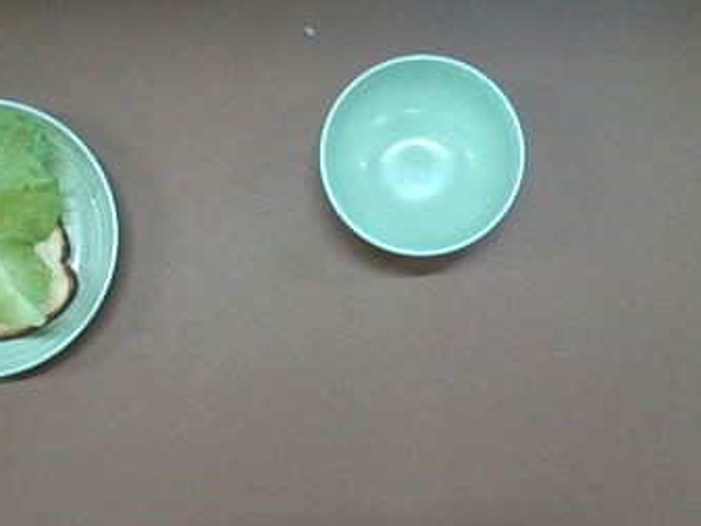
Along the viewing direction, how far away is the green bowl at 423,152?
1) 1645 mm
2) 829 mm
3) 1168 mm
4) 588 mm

4)

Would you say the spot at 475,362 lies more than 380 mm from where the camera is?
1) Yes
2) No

1)

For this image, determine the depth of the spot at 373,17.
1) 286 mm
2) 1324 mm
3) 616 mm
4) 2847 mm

3)

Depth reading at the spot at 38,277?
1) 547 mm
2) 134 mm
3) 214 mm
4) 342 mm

1)

